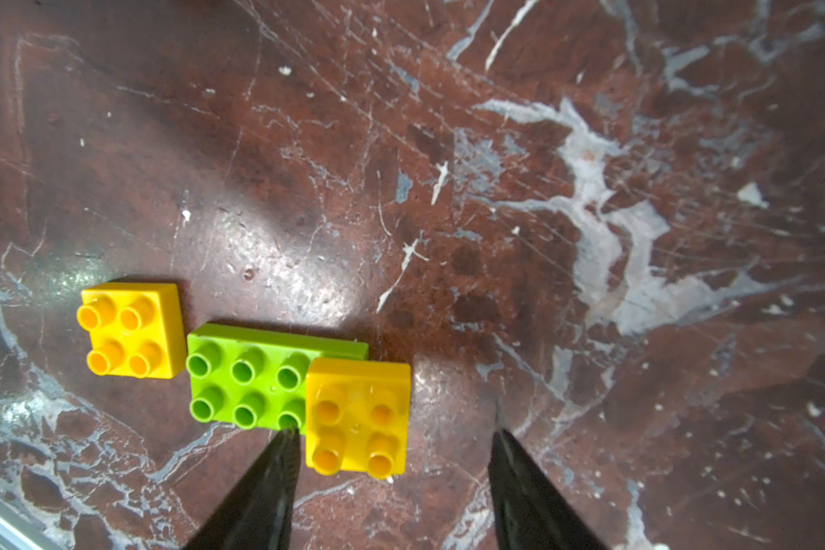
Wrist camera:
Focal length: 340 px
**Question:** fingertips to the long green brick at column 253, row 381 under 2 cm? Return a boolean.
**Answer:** False

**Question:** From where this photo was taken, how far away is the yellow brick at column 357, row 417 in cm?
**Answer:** 10

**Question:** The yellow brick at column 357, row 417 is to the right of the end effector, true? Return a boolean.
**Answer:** False

